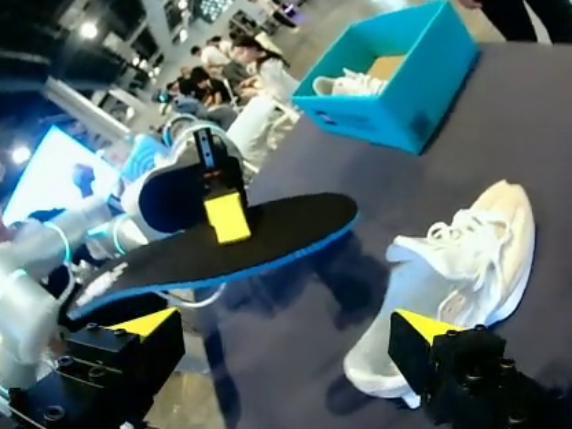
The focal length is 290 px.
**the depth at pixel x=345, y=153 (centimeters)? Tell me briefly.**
Pixel x=345, y=153 appears at a camera distance of 65.0 cm.

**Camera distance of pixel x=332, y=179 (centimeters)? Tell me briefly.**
From where the picture was taken, pixel x=332, y=179 is about 64.1 cm away.

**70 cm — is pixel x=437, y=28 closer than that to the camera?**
Yes.

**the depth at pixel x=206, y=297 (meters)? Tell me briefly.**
Pixel x=206, y=297 lies at roughly 0.805 m from the camera.

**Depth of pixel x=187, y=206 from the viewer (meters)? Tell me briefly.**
Pixel x=187, y=206 appears at a camera distance of 0.284 m.

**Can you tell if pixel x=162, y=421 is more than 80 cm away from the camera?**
Yes.

